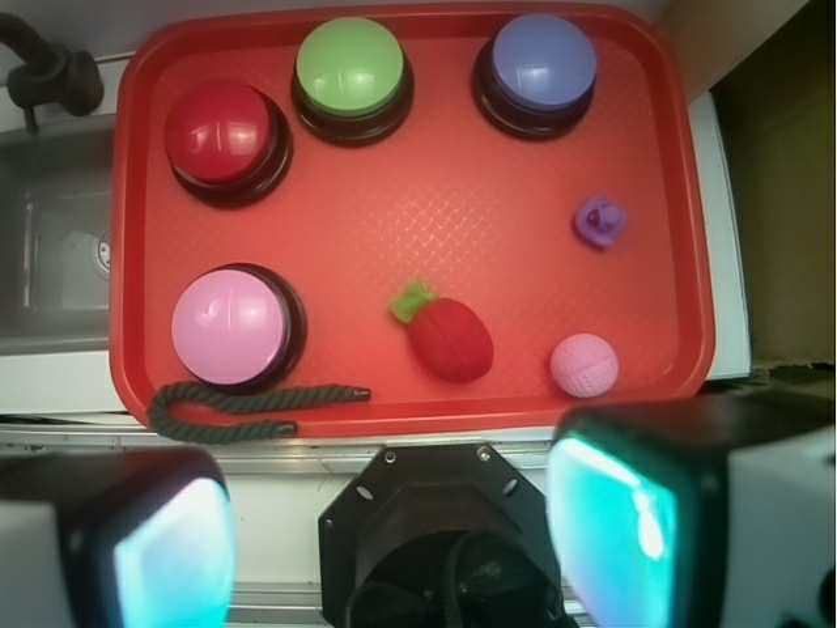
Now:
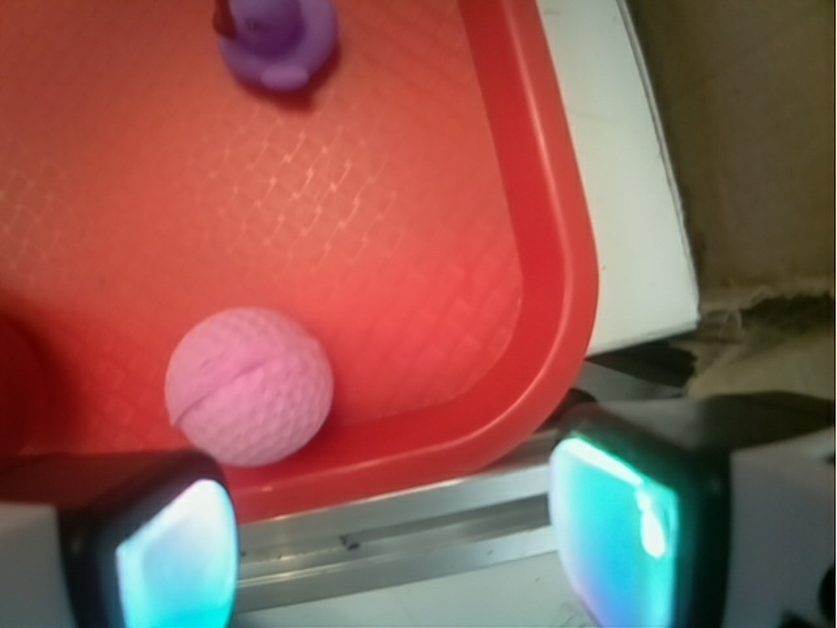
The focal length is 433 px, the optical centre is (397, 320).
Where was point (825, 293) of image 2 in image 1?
[805, 365]
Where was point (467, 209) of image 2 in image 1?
[660, 307]
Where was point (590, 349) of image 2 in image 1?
[706, 375]
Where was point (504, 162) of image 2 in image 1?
[678, 289]
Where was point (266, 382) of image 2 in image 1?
[607, 363]
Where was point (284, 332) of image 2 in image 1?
[609, 346]
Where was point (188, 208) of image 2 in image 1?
[547, 287]
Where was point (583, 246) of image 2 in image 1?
[709, 331]
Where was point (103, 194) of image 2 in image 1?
[512, 274]
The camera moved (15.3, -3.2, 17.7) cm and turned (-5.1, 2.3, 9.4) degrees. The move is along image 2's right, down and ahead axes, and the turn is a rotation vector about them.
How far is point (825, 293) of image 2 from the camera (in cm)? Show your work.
In image 1: (805, 365)
Lens distortion: too large to triangulate
Depth by eye ≈ 11.0 cm
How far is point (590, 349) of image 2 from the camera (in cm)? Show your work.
In image 1: (706, 375)
Lens distortion: too large to triangulate
Depth by eye ≈ 14.5 cm
